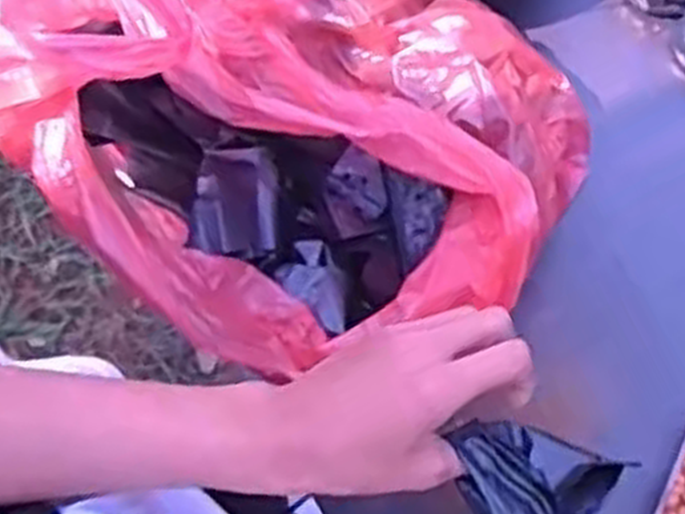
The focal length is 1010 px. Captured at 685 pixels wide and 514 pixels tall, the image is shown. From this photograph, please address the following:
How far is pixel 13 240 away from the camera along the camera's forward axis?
1.581 meters

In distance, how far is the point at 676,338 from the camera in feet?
2.377

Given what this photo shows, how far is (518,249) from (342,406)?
14.9cm

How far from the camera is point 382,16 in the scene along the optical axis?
658 mm

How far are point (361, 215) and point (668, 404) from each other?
258 mm

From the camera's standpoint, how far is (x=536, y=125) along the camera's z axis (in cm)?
67.1

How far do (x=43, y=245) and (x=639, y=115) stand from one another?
105.9 cm

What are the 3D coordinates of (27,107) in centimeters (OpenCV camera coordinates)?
(-19.2, -9.5, 65.1)

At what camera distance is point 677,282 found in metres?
0.730

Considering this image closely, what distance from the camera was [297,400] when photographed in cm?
50.9

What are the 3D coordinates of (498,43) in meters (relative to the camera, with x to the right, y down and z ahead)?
(0.107, -0.147, 0.677)

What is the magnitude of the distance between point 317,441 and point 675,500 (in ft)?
1.003

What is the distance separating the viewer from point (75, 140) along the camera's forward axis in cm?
66.8

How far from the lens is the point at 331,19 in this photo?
663 millimetres

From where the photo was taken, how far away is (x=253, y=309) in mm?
696

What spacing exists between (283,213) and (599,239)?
0.234 metres

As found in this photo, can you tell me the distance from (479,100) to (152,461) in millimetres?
308

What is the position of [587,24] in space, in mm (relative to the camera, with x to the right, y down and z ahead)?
(197, -187, 785)
